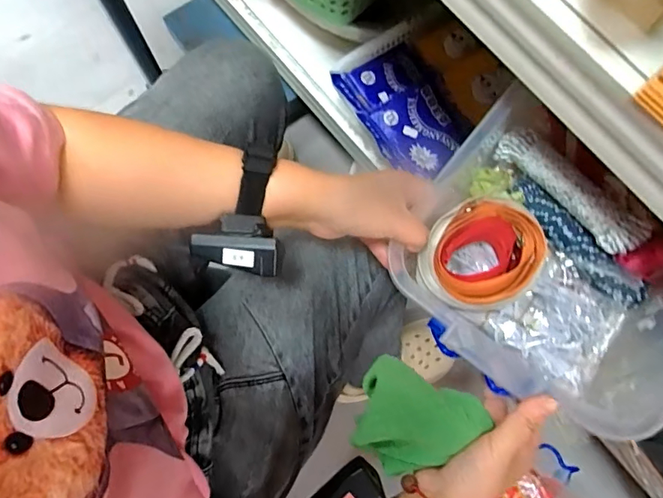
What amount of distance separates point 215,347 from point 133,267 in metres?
0.107

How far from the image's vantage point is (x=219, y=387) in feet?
1.301

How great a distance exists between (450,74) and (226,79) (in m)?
0.388

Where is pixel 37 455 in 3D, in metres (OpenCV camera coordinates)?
(-0.118, 0.083, 0.183)

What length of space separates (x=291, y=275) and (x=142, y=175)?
0.165 meters

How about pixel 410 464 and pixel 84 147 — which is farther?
pixel 410 464

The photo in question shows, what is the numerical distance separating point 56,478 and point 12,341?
57 mm

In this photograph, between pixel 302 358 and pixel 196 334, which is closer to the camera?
pixel 196 334

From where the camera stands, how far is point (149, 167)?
33.8 cm

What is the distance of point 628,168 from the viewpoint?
1.113 ft

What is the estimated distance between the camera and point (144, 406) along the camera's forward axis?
0.265 m

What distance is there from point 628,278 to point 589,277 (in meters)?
0.033

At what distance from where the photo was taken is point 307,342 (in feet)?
1.413

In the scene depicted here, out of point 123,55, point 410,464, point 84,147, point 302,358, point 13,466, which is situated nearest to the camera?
point 13,466

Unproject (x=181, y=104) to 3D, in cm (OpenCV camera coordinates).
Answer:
(-15.5, -14.9, 47.0)

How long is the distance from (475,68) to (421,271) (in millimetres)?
431

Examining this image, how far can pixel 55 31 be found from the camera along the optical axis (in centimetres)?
108.9

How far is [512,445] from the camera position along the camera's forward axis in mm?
340

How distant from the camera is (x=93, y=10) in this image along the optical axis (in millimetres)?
1039

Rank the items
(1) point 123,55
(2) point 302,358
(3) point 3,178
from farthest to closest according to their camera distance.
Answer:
(1) point 123,55, (2) point 302,358, (3) point 3,178

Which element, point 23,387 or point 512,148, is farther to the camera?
point 512,148

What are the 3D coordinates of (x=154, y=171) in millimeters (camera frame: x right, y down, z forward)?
(-132, -58, 339)

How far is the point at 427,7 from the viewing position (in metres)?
0.712
